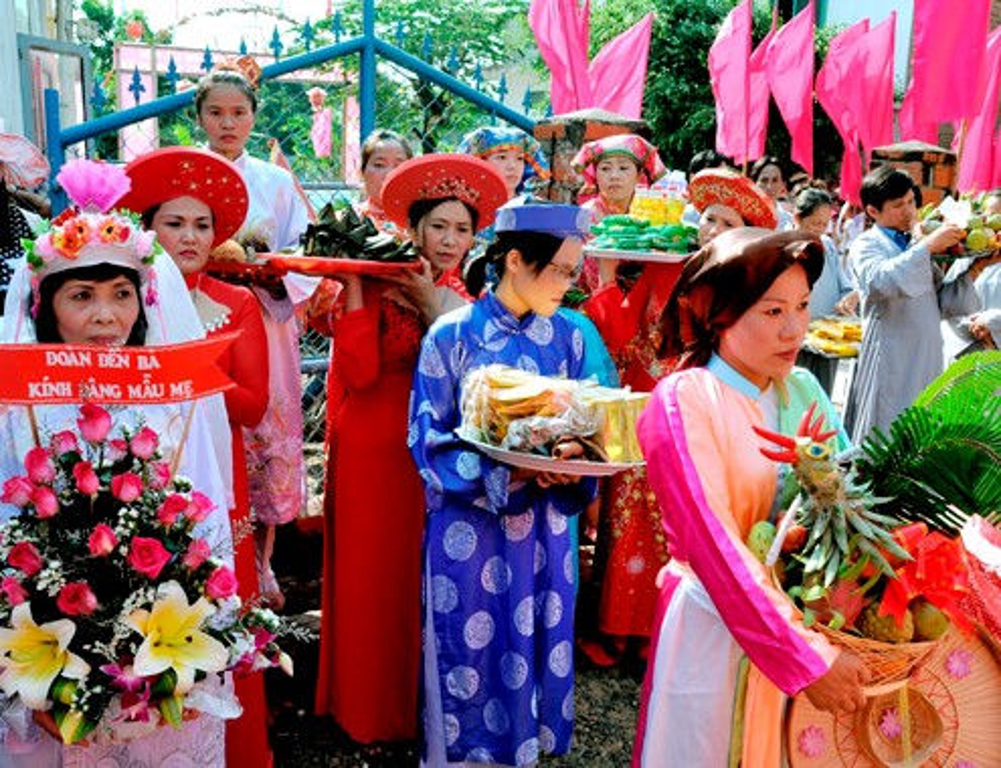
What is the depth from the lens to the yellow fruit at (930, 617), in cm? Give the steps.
Edge pixels: (920, 598), (920, 641)
Actual span parallel to the image plane ~ 7.5 cm
Span in the image = 641 - 598 = 43 px
Focal length ~ 950 px
Distance from the camera = focal length * actual span / span in the image = 950 * 7.5 / 43 = 165.7 cm
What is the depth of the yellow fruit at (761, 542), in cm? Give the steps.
Edge pixels: (772, 523), (758, 560)
Actual span parallel to the image plane ~ 7.4 cm
Span in the image = sqrt((772 - 758)**2 + (560 - 523)**2) = 40 px
Distance from the camera = focal length * actual span / span in the image = 950 * 7.4 / 40 = 175.8 cm
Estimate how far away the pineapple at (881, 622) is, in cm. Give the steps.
Edge pixels: (857, 619), (914, 632)
Actual span parallel to the image plane ~ 10.1 cm
Span in the image = sqrt((914 - 857)**2 + (632 - 619)**2) = 58 px
Distance from the camera = focal length * actual span / span in the image = 950 * 10.1 / 58 = 165.4 cm
